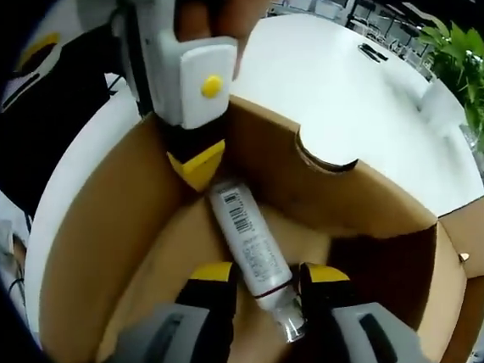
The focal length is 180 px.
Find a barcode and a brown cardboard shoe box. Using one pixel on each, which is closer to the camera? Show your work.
Barcode: pixel (232, 198), depth ≈ 12.2 cm
Brown cardboard shoe box: pixel (136, 231), depth ≈ 9.5 cm
Depths: 9.5 < 12.2
Closer to the camera: brown cardboard shoe box
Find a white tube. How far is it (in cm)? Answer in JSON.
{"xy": [257, 253], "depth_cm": 10.6}
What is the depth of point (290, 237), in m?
0.140
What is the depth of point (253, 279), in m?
0.097
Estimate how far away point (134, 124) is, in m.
0.178
